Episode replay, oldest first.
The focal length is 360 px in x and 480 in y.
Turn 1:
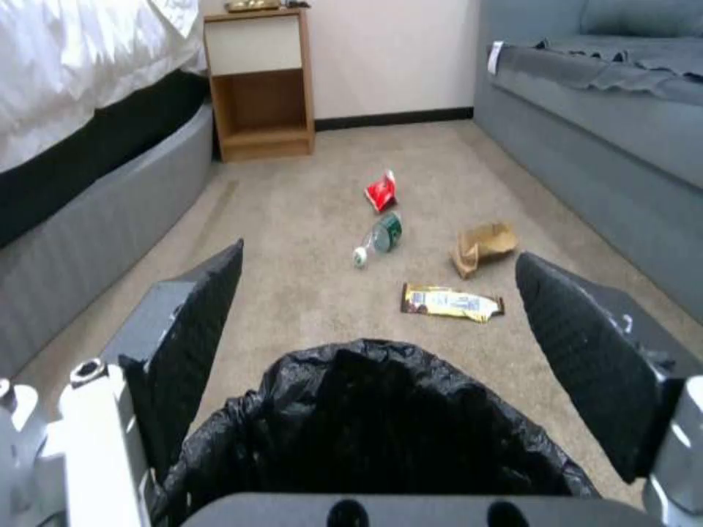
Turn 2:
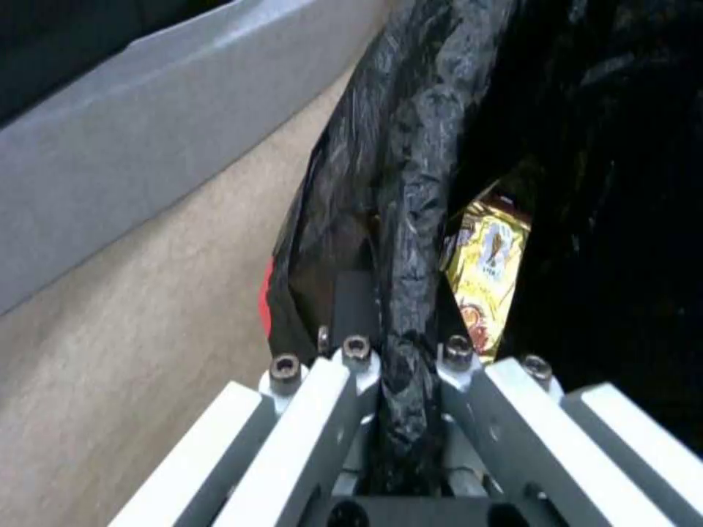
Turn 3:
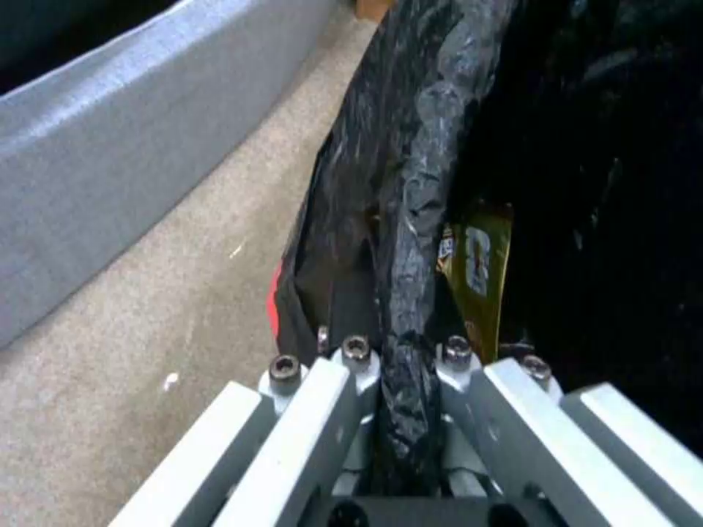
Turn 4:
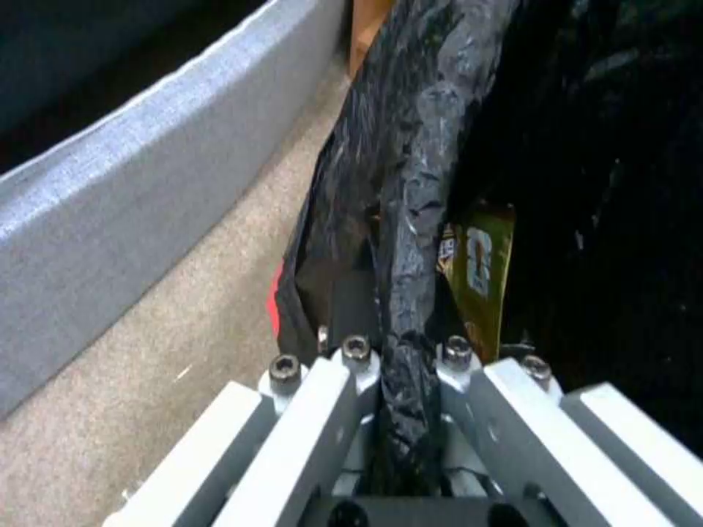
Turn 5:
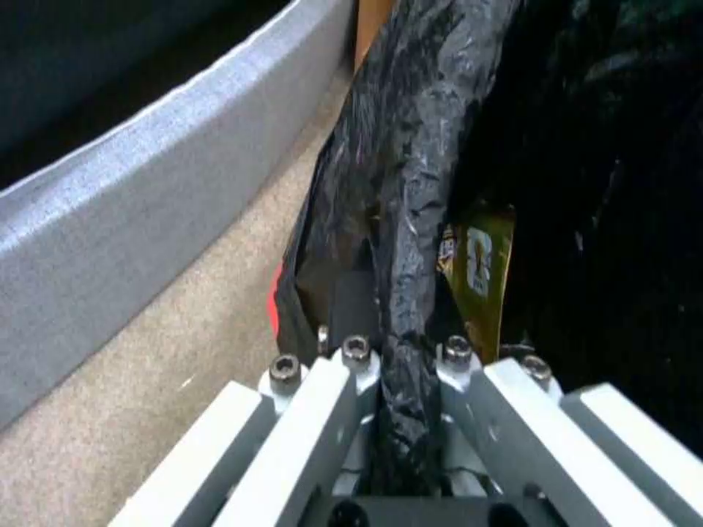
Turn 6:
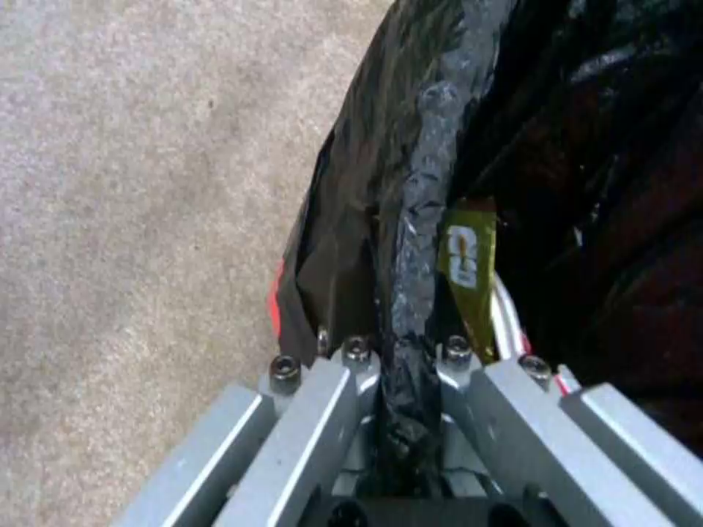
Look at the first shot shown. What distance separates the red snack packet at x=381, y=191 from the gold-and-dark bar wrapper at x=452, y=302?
44.9 cm
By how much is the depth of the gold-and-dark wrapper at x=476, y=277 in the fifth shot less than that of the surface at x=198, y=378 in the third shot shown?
20.9 cm
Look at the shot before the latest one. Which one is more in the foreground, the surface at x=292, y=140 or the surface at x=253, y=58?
the surface at x=253, y=58
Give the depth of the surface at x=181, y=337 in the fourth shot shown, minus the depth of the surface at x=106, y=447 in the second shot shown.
7.0 cm
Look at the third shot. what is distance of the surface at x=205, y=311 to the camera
45.8 cm
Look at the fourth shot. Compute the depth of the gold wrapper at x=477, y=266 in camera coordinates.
20.9 cm
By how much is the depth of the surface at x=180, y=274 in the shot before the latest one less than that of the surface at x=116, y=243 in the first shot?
36.9 cm
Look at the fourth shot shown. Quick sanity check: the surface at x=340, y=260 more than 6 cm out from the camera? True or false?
true
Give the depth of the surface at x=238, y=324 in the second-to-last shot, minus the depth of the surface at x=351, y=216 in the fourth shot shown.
36.5 cm
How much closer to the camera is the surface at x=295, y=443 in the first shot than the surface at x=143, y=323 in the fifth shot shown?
23.8 cm
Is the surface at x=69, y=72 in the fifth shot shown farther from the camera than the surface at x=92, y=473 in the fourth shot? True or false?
false
